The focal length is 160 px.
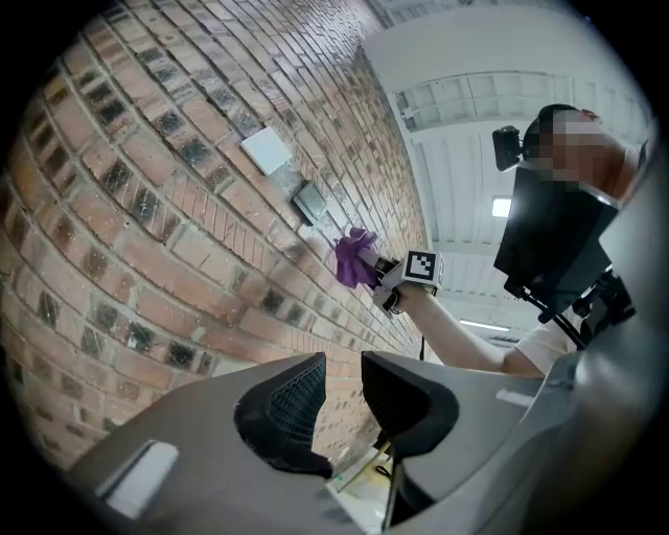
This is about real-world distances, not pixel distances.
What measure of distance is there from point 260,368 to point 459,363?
0.323 metres

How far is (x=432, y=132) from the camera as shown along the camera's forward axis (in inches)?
34.49

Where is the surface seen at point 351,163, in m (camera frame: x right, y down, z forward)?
(0.057, -0.364, 0.497)

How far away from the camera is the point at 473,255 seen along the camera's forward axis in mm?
1634

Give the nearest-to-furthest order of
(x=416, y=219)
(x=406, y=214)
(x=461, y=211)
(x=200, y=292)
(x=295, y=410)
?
(x=295, y=410) < (x=200, y=292) < (x=406, y=214) < (x=416, y=219) < (x=461, y=211)

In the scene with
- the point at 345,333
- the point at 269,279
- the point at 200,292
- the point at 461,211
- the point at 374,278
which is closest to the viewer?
the point at 200,292

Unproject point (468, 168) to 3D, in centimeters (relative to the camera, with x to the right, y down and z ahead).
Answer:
(121.7, -89.7, 104.8)

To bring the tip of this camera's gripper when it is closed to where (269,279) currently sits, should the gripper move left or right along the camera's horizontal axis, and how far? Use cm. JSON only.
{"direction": "left", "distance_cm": 15.2}

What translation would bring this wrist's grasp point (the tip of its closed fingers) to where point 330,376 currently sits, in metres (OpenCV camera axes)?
(-0.026, 0.356, 0.407)

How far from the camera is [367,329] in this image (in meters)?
0.685

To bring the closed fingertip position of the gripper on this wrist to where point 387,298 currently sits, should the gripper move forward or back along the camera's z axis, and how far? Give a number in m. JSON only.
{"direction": "forward", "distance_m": 0.201}

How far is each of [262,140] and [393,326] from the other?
3.616 ft

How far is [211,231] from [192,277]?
8.6cm

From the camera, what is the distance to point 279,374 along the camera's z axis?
72 millimetres

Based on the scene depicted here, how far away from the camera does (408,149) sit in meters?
0.962

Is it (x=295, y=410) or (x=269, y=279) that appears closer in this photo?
(x=295, y=410)

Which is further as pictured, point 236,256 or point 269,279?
point 269,279

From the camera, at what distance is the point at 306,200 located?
366mm

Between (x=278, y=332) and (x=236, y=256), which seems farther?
(x=278, y=332)

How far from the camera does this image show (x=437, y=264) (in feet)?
0.850

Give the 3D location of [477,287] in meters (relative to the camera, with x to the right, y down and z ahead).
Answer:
(2.328, 0.351, 2.076)

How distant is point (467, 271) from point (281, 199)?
2.641 meters

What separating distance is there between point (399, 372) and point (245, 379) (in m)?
0.079

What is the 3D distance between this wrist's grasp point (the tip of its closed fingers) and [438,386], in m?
0.068

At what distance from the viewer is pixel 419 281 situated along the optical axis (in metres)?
0.267

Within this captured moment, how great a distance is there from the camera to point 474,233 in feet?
5.001

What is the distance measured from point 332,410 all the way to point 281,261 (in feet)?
2.238
